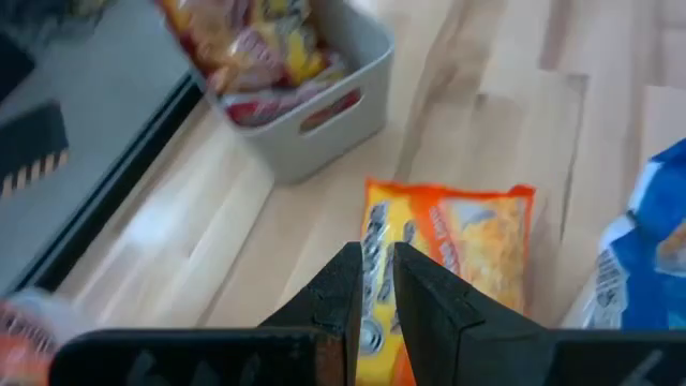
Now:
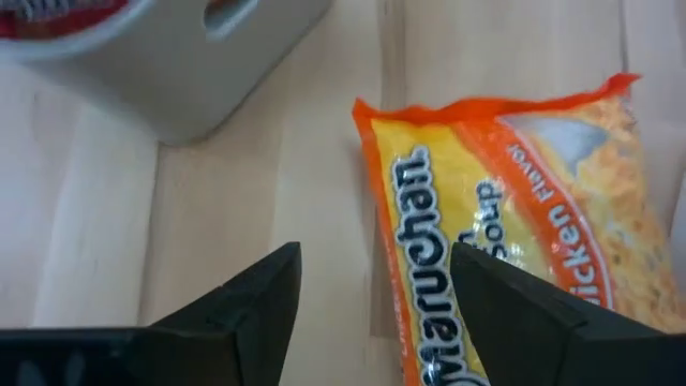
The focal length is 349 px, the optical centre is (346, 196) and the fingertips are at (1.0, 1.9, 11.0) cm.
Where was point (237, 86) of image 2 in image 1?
[315, 161]
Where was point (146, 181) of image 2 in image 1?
[261, 202]
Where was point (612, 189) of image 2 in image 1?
[484, 242]
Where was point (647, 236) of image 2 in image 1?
[498, 272]
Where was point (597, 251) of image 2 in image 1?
[462, 271]
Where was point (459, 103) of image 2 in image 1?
[418, 186]
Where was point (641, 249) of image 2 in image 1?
[491, 277]
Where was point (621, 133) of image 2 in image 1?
[505, 216]
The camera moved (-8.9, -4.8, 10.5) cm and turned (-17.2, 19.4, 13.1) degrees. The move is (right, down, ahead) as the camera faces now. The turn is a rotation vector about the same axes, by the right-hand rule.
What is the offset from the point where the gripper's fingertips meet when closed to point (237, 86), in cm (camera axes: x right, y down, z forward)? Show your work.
Match in image 1: (315, 161)
Lens distortion: small
Corrected for the turn = (315, 161) rotated by (17.2, -19.4, -13.1) degrees = (157, 64)
Parallax in x = 157 - 237 = -80 px
Pixels from centre = 157 - 346 = -189 px
Depth = (focal length * move right - pixels from centre * move ahead) / parallax = (349 * (-8.9) - (-189) * 10.5) / (-80) = (-3106.1 - (-1984.5)) / (-80) = -1121.6 / (-80) = 14.0 cm
Right of the camera = (x - centre x) * depth / focal length = (237 - 346) * 14.0 / 349 = -4.4 cm
Down from the camera = (y - centre y) * depth / focal length = (86 - 196) * 14.0 / 349 = -4.4 cm
From the fingertips = (right, down, depth) - fingertips = (-4.4, -4.4, 14.0) - (1.0, 1.9, 11.0) = (-5.4, -6.3, 3.0) cm
If I closed now, would that point be between the fingertips? no
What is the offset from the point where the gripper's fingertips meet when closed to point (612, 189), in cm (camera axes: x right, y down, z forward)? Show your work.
Match in image 1: (484, 242)
Lens distortion: small
Corrected for the turn = (484, 242) rotated by (17.2, -19.4, -13.1) degrees = (355, 119)
Parallax in x = 355 - 612 = -257 px
Pixels from centre = 355 - 346 = 9 px
Depth = (focal length * move right - pixels from centre * move ahead) / parallax = (349 * (-8.9) - 9 * 10.5) / (-257) = (-3106.1 - 94.5) / (-257) = -3200.6 / (-257) = 12.5 cm
Right of the camera ~ 9.7 cm
Down from the camera ~ -0.3 cm
From the fingertips = (right, down, depth) - fingertips = (9.7, -0.3, 12.5) - (1.0, 1.9, 11.0) = (8.7, -2.2, 1.5) cm
If I closed now, would that point be between the fingertips? no
